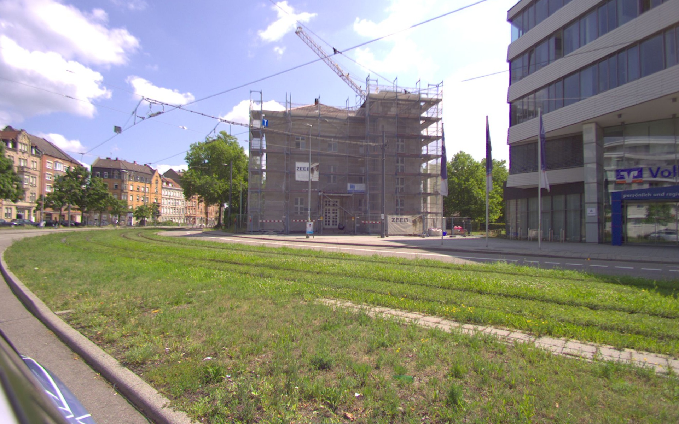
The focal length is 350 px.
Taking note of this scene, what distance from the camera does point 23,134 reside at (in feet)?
248

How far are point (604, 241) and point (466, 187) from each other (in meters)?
35.0

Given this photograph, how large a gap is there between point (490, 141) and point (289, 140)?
2357cm

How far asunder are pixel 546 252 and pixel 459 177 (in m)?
50.9

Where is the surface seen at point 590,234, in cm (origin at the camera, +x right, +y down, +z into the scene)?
(1796, 158, 2471)

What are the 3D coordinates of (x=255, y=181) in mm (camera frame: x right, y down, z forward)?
(-8084, -2947, 36025)

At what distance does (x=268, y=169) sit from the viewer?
124 ft

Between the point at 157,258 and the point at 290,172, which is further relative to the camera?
the point at 290,172

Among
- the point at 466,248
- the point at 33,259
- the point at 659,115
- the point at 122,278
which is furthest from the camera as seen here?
the point at 659,115

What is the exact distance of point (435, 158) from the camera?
3824 cm

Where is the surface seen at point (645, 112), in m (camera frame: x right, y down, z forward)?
(19.65, -6.02, 22.23)

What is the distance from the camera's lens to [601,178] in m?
25.5

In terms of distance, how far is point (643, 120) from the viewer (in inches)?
940

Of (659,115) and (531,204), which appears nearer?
(659,115)

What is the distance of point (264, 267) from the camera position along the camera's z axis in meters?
11.0

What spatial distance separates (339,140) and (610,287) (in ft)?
109

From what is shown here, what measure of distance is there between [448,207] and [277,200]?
36.2 metres

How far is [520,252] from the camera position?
16.4 meters

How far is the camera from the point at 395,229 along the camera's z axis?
32.8 metres

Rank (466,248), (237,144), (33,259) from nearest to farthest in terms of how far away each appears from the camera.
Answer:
1. (33,259)
2. (466,248)
3. (237,144)

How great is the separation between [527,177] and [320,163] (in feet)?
66.1

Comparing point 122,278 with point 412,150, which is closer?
point 122,278

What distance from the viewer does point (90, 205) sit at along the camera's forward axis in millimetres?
68782
